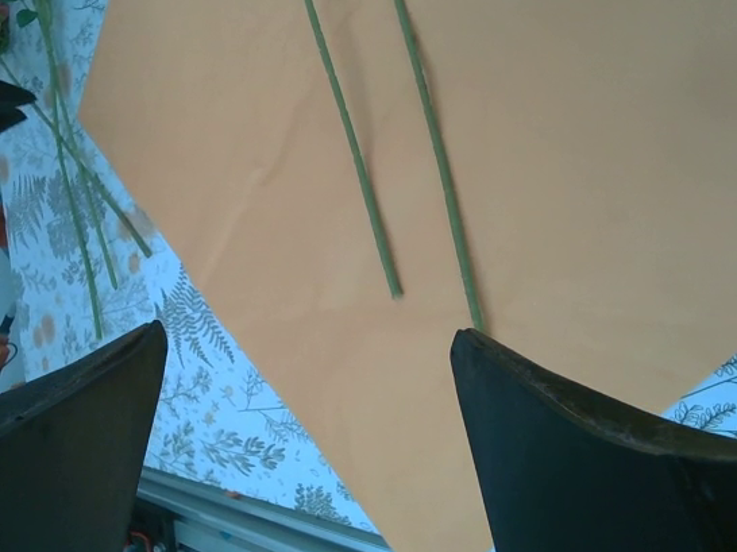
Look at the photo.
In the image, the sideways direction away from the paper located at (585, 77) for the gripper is left.
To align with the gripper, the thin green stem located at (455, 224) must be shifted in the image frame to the left.
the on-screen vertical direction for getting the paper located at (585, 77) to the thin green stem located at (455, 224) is down
